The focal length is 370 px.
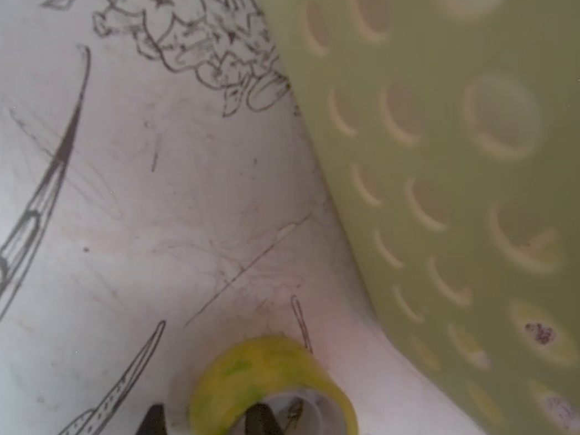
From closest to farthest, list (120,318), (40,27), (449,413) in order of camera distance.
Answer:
(40,27), (120,318), (449,413)

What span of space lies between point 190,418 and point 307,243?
0.056 meters

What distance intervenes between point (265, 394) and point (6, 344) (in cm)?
6.3

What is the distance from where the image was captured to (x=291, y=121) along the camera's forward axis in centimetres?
9.6

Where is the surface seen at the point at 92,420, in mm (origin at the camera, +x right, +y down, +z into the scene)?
(-52, 50, 89)

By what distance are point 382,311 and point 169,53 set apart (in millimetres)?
87

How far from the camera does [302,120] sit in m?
0.097

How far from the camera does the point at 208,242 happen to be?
9.3cm

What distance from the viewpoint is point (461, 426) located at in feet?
0.504

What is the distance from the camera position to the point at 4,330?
75 millimetres

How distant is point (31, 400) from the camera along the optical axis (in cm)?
8.1

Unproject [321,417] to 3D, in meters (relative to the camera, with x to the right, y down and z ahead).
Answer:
(0.008, 0.052, 0.109)

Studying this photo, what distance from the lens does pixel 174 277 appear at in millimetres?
91

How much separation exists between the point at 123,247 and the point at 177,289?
0.017 m

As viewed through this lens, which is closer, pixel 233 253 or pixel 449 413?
pixel 233 253

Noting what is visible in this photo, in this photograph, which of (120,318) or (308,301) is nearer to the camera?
(120,318)

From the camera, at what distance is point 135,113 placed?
7.8 cm

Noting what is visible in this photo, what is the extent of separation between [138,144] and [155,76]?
0.014m

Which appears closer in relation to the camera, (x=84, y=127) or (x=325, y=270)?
(x=84, y=127)

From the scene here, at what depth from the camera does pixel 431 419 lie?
0.477ft

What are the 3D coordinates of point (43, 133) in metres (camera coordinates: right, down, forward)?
(-0.052, -0.017, 0.070)

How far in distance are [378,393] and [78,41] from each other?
0.129 m

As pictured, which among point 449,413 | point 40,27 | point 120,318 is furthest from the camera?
point 449,413
